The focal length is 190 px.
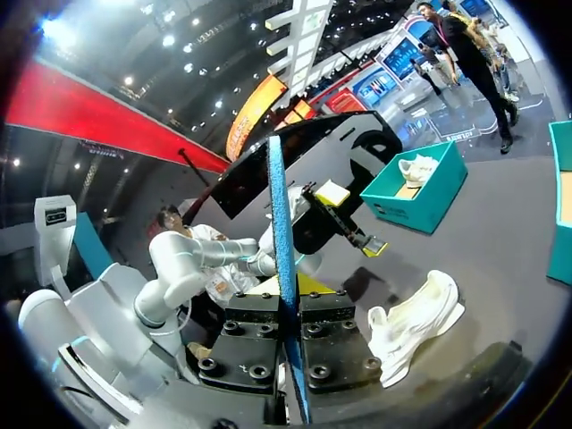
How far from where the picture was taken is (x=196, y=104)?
4632 mm

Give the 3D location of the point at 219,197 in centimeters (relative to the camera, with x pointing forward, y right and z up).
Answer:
(273.9, -106.9, 13.6)

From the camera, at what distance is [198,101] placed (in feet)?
15.162

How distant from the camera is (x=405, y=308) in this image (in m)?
0.271

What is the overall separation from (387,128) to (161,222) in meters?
3.406

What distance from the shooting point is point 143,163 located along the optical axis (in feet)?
15.474

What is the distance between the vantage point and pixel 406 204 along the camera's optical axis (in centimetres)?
47.7

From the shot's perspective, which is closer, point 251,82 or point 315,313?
point 315,313

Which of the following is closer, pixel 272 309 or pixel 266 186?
pixel 272 309

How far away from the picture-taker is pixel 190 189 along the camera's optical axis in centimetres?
540.3

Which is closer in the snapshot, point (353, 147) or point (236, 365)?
point (236, 365)

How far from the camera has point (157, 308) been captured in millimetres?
392

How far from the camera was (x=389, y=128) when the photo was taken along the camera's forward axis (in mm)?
2773

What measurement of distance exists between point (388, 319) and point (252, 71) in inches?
264.67

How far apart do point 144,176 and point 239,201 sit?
4.899 m

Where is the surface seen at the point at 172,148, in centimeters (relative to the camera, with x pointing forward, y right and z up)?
(508.2, -377.3, 184.5)

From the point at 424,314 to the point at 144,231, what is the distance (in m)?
6.997

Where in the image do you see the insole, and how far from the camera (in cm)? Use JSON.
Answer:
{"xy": [279, 242], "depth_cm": 9.3}
